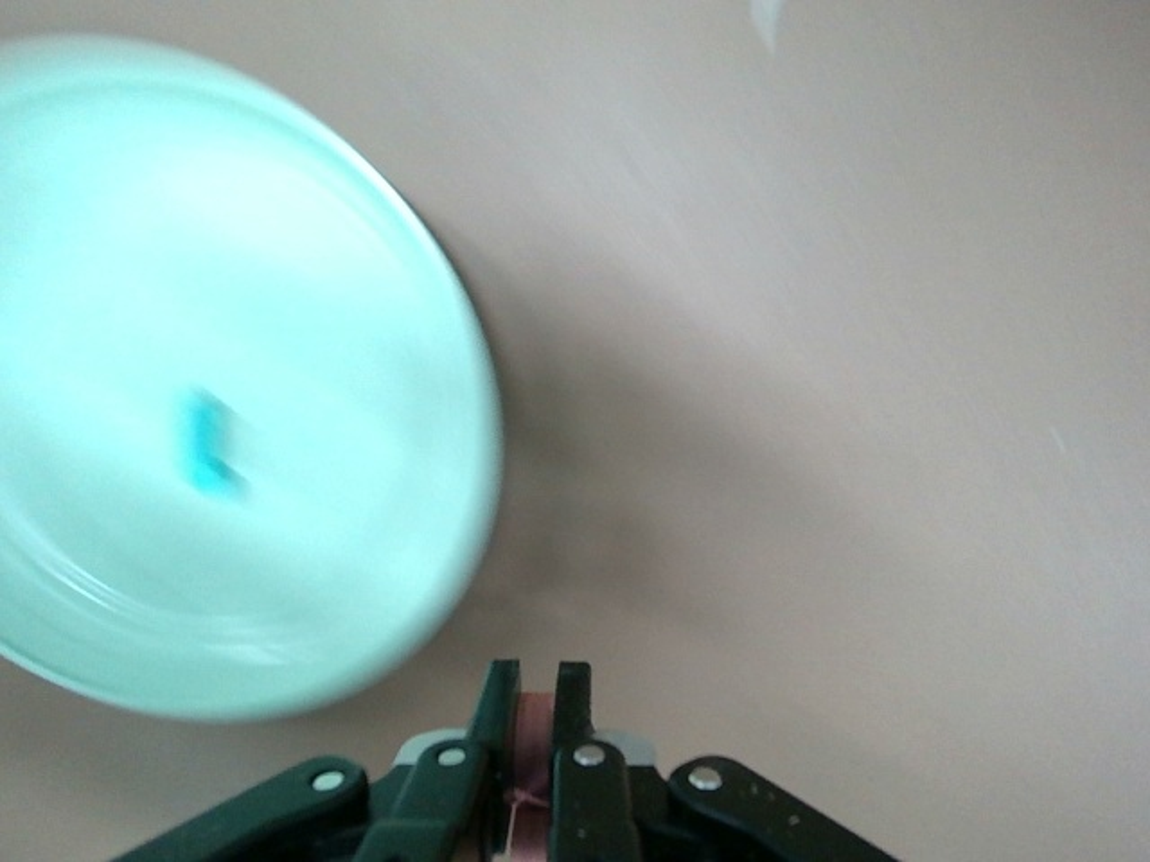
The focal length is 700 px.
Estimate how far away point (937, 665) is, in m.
0.252
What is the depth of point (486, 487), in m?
0.217
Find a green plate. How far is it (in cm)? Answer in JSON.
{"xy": [248, 399], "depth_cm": 22.3}
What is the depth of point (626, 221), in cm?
21.5
